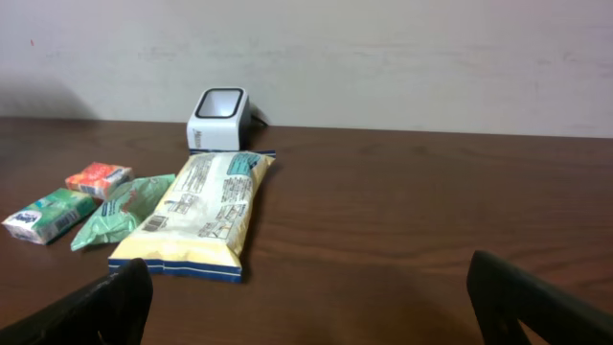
I'm aiming for the snack bag at column 188, row 240: left or right from here? Reply in plain English.
=> I'm going with left.
